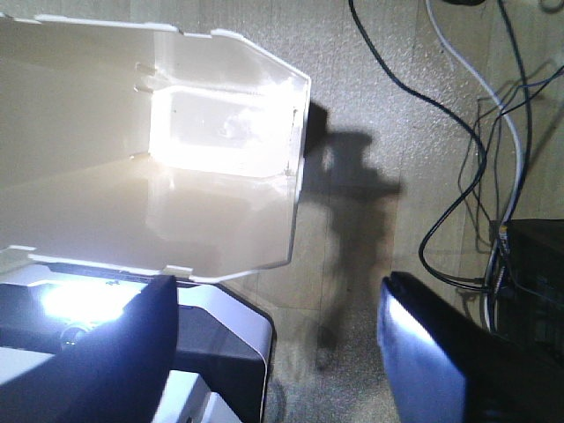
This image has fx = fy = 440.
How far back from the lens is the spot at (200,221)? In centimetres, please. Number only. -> 48.7
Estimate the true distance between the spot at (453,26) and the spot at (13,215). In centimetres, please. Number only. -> 73.4
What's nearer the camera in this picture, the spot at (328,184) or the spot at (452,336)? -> spot at (452,336)
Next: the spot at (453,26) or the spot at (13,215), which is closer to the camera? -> spot at (13,215)
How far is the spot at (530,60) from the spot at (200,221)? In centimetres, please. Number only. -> 65.7
